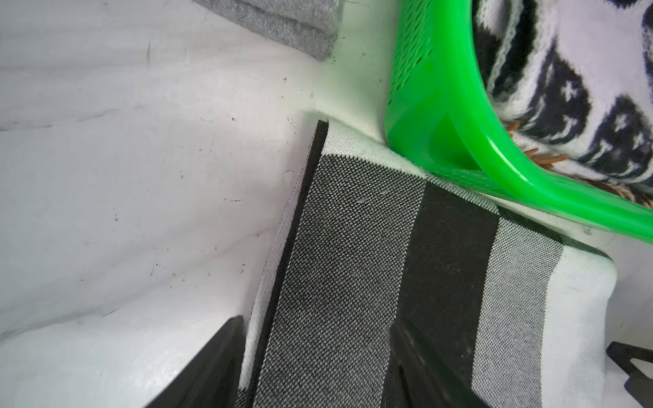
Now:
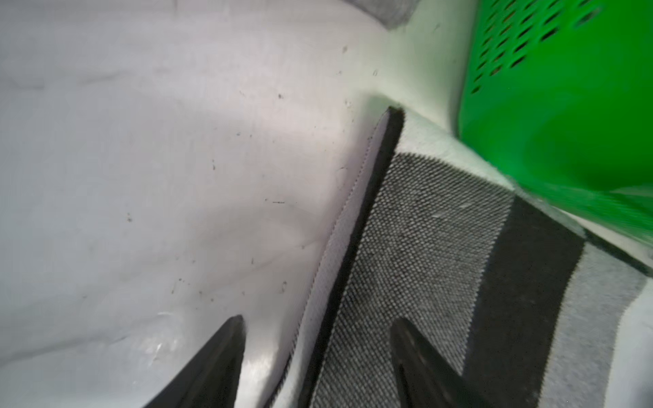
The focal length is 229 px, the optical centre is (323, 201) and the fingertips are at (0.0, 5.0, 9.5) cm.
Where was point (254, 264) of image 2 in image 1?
[217, 250]
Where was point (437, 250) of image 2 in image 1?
[364, 229]
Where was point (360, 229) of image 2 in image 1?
[298, 215]
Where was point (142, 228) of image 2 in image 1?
[126, 225]
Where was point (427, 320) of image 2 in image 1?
[360, 285]
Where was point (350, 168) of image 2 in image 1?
[294, 170]
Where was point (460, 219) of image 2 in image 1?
[382, 204]
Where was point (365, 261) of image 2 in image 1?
[304, 241]
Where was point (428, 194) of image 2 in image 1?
[351, 185]
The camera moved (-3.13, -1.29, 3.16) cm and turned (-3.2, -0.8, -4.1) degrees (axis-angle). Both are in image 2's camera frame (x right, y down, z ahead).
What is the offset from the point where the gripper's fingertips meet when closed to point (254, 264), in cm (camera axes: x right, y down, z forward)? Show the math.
Same point in image 1: (217, 250)
Lens distortion: small
Without the rotation = (217, 250) rotated by (3.2, 0.8, 4.1) degrees = (219, 229)
Shift in x = 219 - 254 = -35 px
Pixels from centre = 219 - 323 = -104 px
Depth = (focal length * move right - pixels from centre * move ahead) / shift = (229 * (-3.13) - (-104) * 3.16) / (-35) = (-716.77 - (-328.64)) / (-35) = -388.13 / (-35) = 11.1 cm
Right of the camera: about -3.3 cm
Down from the camera: about 2.9 cm
From the fingertips = (right, down, depth) - fingertips = (-3.3, 2.9, 11.1) - (0.0, 5.0, 9.5) = (-3.3, -2.1, 1.6) cm
Between the fingers? no
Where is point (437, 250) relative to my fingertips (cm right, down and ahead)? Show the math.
Same point in image 1: (364, 229)
Lens distortion: small
Without the rotation = (364, 229) rotated by (3.2, 0.8, 4.1) degrees = (365, 219)
Shift in x = 365 - 437 = -72 px
Pixels from centre = 365 - 323 = 42 px
Depth = (focal length * move right - pixels from centre * move ahead) / shift = (229 * (-3.13) - 42 * 3.16) / (-72) = (-716.77 - 132.72) / (-72) = -849.49 / (-72) = 11.8 cm
Right of the camera = (x - centre x) * depth / focal length = (437 - 323) * 11.8 / 229 = 5.9 cm
Down from the camera = (y - centre y) * depth / focal length = (250 - 201) * 11.8 / 229 = 2.5 cm
From the fingertips = (right, down, depth) - fingertips = (5.9, 2.5, 11.8) - (0.0, 5.0, 9.5) = (5.9, -2.5, 2.3) cm
Between the fingers? no
